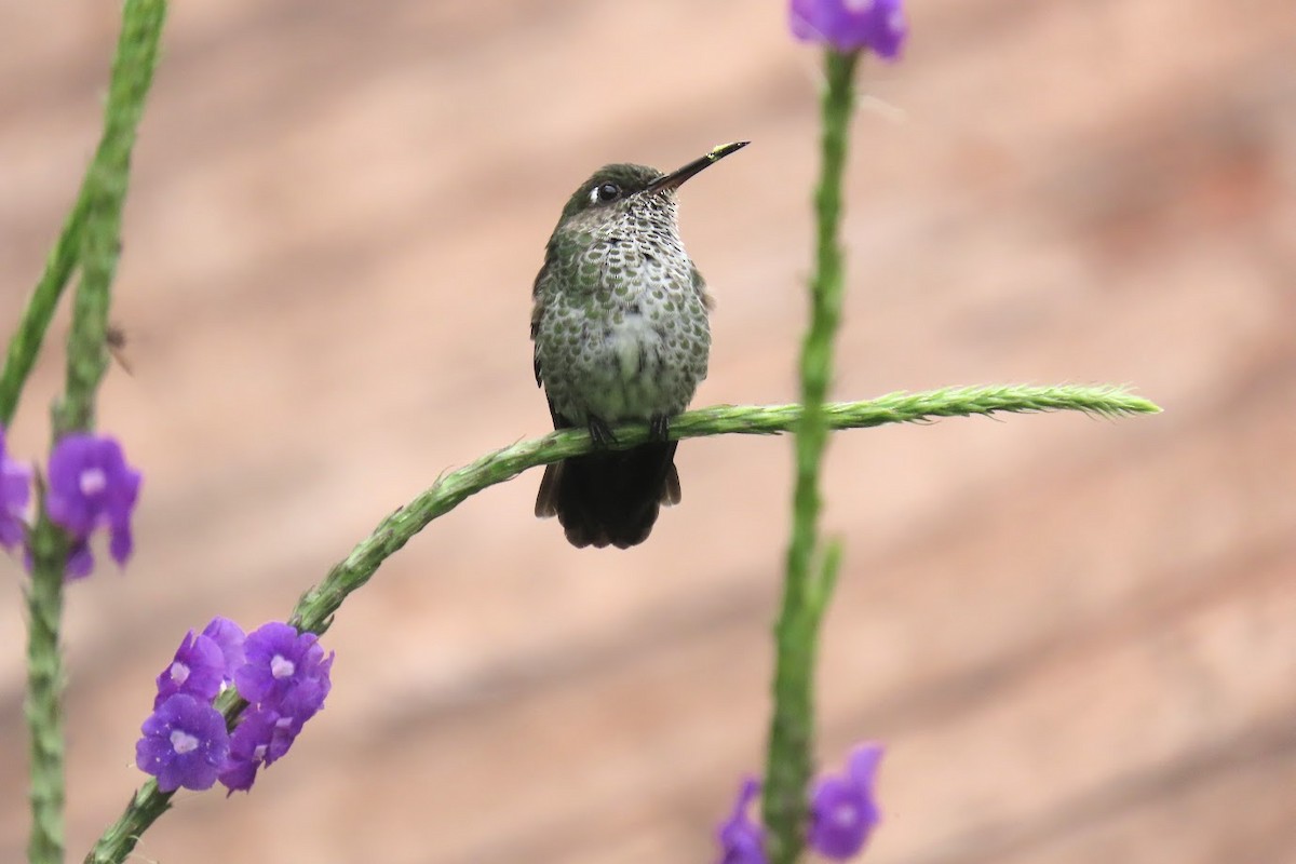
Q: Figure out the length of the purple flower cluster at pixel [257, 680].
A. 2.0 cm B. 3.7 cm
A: B. 3.7 cm
